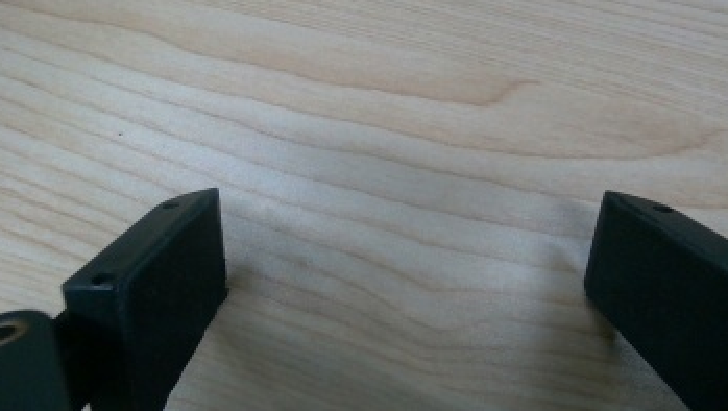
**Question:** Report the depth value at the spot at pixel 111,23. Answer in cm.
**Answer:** I'd say 13.7cm.

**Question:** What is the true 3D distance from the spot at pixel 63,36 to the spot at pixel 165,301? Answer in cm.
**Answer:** Somewhere around 11.2cm.

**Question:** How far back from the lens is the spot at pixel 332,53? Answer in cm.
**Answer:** Looks like 13.1cm.

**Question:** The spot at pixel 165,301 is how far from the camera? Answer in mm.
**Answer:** It's about 68mm away.

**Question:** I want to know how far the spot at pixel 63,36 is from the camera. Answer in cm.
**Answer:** The spot at pixel 63,36 sits about 13.4cm away.

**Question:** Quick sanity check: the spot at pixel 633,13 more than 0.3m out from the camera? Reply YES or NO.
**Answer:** NO

